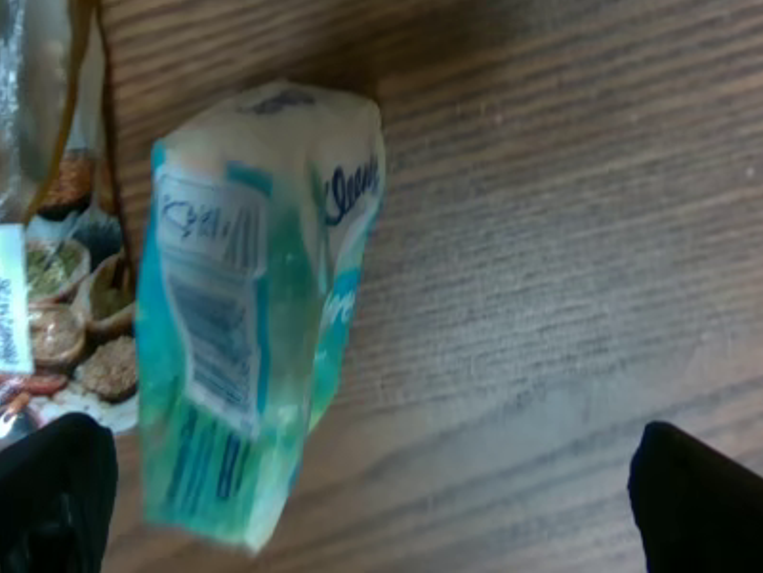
* **fingertips → the green packet at pixel (269, 170):** 5 cm.
